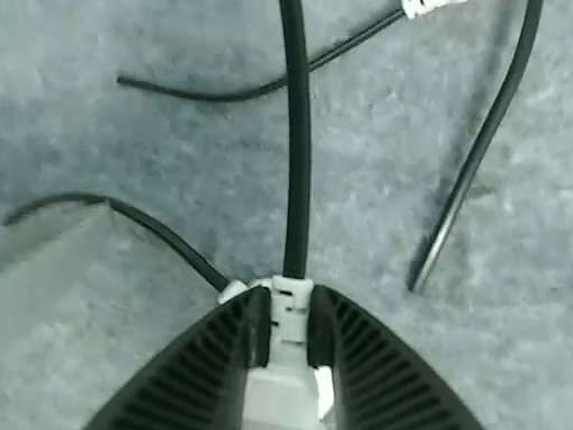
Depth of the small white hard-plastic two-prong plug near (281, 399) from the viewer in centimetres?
approximately 11.8 centimeters
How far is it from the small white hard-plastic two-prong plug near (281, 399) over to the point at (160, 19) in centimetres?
approximately 17.1 centimeters
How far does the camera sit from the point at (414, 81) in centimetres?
approximately 19.0 centimeters
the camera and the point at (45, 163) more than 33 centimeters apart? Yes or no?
no
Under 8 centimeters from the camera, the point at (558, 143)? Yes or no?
no
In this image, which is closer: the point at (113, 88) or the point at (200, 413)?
the point at (200, 413)
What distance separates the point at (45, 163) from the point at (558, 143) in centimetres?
approximately 21.2 centimeters
